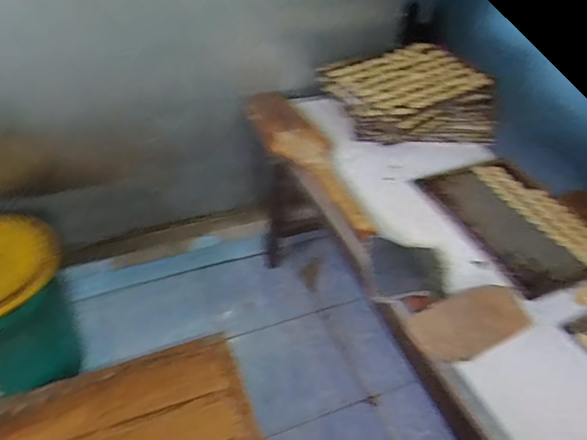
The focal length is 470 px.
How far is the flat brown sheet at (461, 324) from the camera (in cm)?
95.3
